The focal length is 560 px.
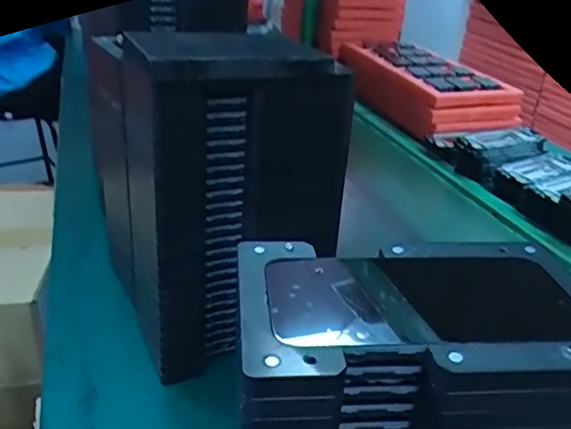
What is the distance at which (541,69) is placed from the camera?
8.460ft

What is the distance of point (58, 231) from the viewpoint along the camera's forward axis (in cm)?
88.6

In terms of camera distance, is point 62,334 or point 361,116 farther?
point 361,116

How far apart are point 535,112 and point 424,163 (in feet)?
5.31

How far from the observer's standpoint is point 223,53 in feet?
1.42

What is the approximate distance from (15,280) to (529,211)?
0.87 meters

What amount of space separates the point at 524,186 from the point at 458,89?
40.9 cm

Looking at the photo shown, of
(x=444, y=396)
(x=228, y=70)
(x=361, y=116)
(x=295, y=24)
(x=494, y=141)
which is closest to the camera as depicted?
(x=444, y=396)

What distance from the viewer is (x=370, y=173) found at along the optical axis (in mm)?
1274

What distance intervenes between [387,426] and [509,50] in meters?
2.75

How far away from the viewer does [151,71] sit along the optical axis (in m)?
0.41

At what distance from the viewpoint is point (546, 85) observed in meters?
2.58

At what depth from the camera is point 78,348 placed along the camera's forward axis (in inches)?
23.13

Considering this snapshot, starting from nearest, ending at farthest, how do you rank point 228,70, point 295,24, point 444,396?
point 444,396
point 228,70
point 295,24

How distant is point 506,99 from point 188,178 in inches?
39.91

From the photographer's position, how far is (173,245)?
50.5cm

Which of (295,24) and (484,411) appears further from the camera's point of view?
(295,24)

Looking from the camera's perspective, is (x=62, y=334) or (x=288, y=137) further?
(x=62, y=334)

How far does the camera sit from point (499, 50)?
269.0 cm

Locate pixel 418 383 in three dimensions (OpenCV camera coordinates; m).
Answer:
(0.063, 0.080, 0.266)

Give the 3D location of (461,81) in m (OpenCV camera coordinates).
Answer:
(0.417, -0.314, 1.329)

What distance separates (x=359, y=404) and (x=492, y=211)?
2.633 ft

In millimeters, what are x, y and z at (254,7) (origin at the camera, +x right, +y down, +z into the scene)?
(-144, -946, 2572)
